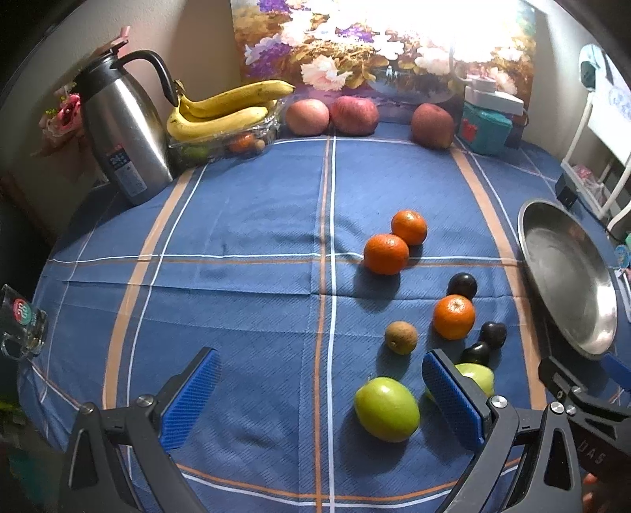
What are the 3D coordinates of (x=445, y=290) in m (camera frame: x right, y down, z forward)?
(0.120, 0.012, 0.207)

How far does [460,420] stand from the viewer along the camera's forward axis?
0.067m

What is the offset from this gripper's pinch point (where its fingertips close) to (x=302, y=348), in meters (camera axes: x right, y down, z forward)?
(-0.013, 0.023, 0.059)

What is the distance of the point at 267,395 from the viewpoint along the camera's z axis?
17.1 cm

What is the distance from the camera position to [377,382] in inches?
5.82

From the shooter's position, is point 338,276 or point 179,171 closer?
point 338,276

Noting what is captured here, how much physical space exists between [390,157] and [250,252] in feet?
0.790

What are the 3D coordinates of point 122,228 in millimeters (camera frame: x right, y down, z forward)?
(-314, -79, 285)

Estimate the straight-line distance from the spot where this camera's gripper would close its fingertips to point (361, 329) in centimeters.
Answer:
7.4

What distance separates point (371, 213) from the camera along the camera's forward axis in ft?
0.847

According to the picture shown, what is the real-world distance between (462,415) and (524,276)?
0.781 ft

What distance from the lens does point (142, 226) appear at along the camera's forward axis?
0.280 metres

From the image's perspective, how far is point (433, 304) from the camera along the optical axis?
0.201 meters

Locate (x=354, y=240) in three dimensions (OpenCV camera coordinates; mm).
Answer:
(36, -37, 240)

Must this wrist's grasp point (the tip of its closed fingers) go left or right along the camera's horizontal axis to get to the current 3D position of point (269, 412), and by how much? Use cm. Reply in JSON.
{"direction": "left", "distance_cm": 3.8}

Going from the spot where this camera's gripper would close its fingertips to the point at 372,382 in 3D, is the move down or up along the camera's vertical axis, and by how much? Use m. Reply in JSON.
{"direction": "down", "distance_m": 0.035}

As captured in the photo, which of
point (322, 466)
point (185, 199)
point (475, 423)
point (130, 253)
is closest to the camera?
point (475, 423)

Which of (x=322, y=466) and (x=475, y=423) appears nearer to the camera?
(x=475, y=423)

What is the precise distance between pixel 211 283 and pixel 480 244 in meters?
0.294

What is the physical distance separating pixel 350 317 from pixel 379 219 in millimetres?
117

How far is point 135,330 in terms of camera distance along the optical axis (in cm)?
20.1

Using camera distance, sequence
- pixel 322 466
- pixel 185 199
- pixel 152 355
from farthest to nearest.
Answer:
pixel 185 199, pixel 152 355, pixel 322 466

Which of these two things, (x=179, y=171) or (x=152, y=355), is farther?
(x=179, y=171)

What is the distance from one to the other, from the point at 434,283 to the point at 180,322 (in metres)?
0.247

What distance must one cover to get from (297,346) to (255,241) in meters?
0.120

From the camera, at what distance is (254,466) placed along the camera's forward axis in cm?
14.1

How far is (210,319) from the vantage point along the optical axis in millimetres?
206
